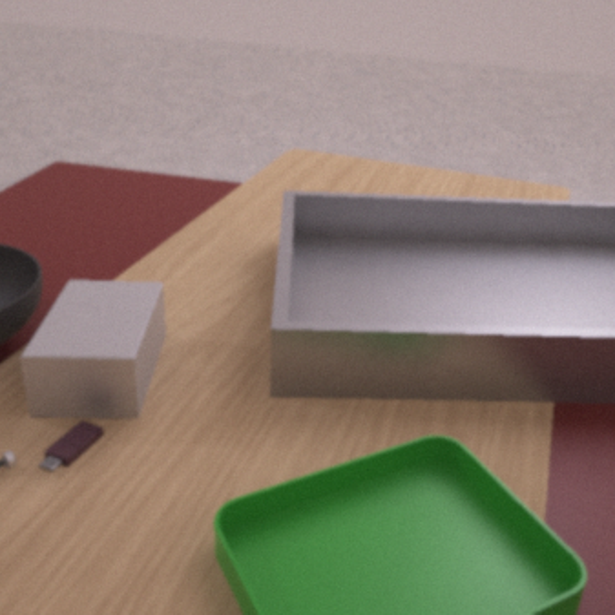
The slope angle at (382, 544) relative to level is 0 deg.
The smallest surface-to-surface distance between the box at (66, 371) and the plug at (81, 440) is 0.8 cm.
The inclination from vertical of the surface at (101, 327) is 90 deg.
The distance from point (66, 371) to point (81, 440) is 3.5 cm.
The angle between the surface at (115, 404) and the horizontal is 90 deg.
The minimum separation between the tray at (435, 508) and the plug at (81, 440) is 8.6 cm.
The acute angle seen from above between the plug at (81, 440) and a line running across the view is 66 deg.
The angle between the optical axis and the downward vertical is 61 deg.
